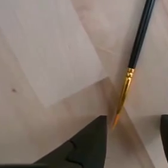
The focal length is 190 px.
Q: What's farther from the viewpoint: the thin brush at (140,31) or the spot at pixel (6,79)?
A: spot at pixel (6,79)
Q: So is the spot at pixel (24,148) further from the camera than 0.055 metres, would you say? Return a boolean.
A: true
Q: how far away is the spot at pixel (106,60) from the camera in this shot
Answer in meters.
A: 0.102
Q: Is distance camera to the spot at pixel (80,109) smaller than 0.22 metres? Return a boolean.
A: true
